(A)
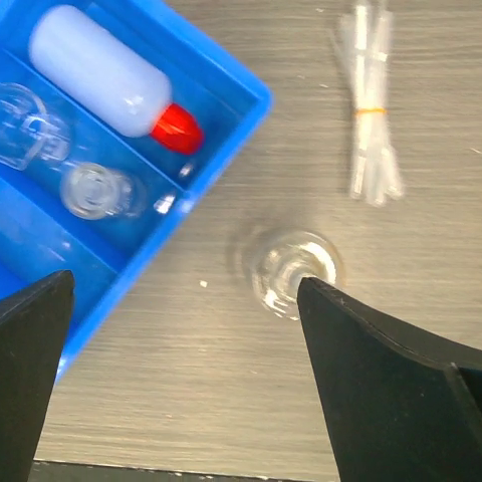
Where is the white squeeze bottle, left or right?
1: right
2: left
2
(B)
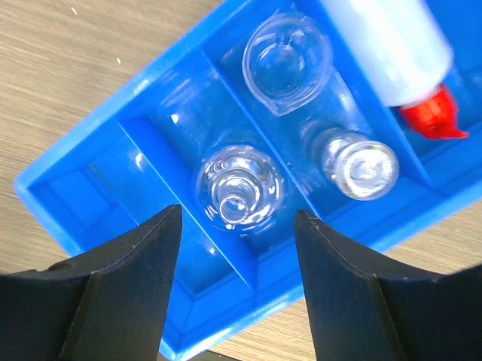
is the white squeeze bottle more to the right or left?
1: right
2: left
1
